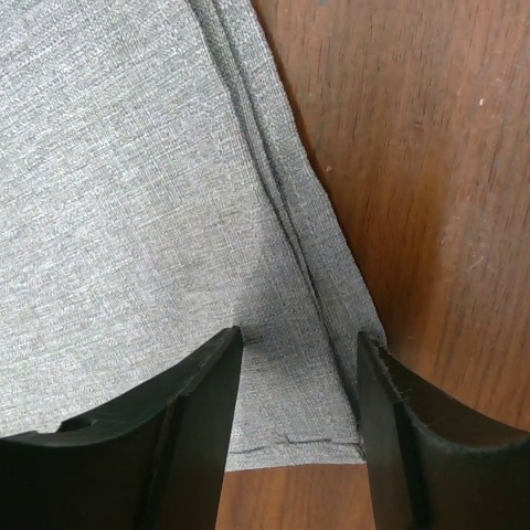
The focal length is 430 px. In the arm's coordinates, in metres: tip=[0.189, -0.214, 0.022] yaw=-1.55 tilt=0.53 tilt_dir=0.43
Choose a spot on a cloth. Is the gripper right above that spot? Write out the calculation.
Cloth: pixel (146, 210)
Where the gripper would land: (302, 331)
Error right in the picture ≈ -0.056 m
Error up in the picture ≈ 0.040 m
Picture right, in the arm's axes = (cos(yaw), sin(yaw)) = (cos(-1.55), sin(-1.55)) = (0.021, -1.000)
Picture up, in the arm's axes = (-sin(yaw), cos(yaw)) = (1.000, 0.021)
Move = error right × picture right + error up × picture up = -0.056 × (0.021, -1.000) + 0.040 × (1.000, 0.021) = (0.039, 0.057) m
Goal = tip + move = (0.189, -0.214) + (0.039, 0.057) = (0.228, -0.157) m
Distance to move = √(0.039² + 0.057²) = 0.069 m
Lined up (within 0.02 m)? 0.069 ≥ 0.02, so no
